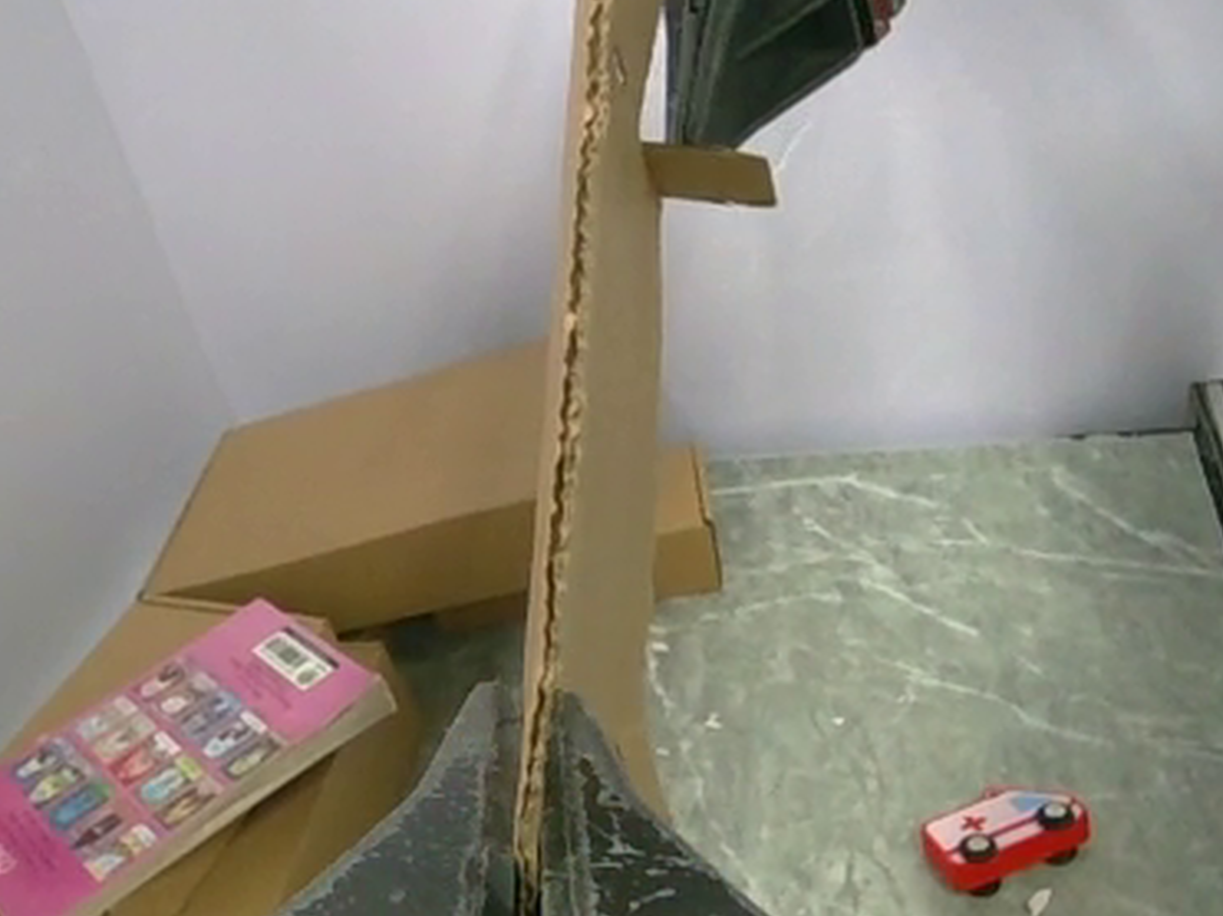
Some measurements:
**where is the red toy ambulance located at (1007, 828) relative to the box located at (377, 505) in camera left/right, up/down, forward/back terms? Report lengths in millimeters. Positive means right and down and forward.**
+305, +152, -155

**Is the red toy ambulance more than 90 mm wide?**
no

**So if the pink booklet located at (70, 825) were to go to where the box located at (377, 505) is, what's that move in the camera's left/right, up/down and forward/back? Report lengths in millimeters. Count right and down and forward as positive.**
+125, -154, +139

